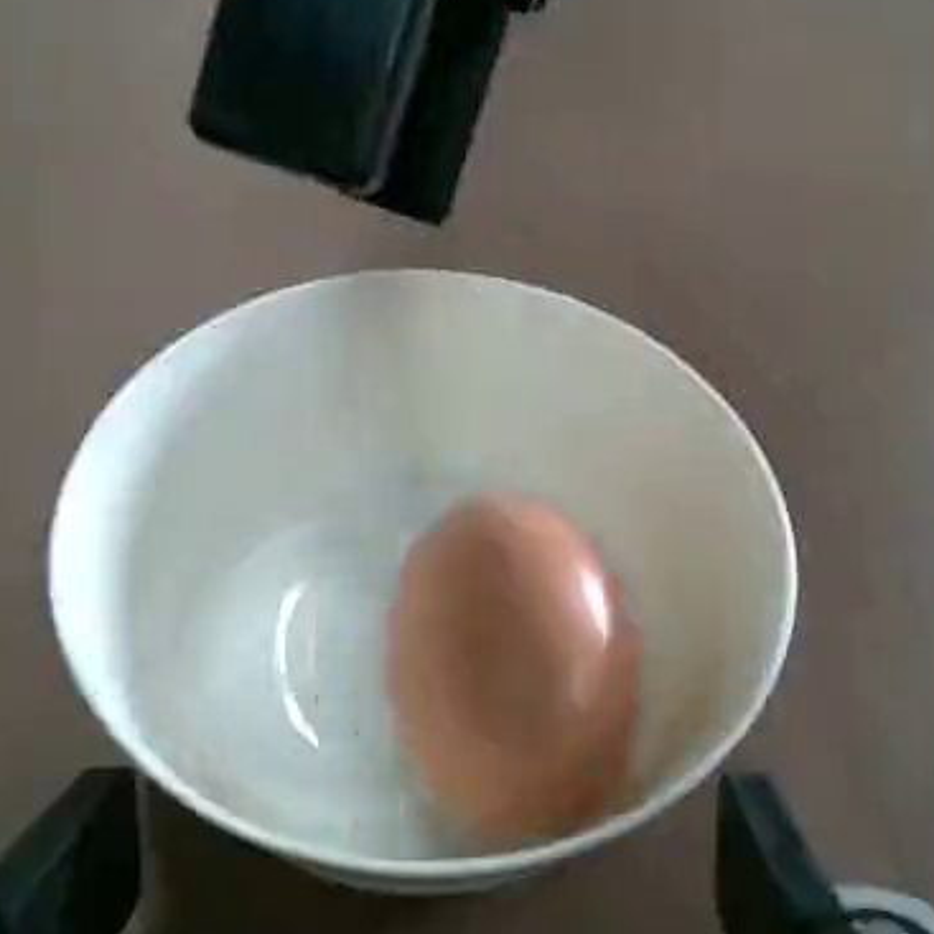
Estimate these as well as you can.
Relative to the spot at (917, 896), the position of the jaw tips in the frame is higher.
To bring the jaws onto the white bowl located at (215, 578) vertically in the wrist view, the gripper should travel 2.8 centimeters up.
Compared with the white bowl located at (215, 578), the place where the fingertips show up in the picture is lower.
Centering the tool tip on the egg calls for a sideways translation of 1.2 centimeters to the right.
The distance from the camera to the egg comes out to 16.5 centimeters.
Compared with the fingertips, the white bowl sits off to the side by 4.0 centimeters to the left.
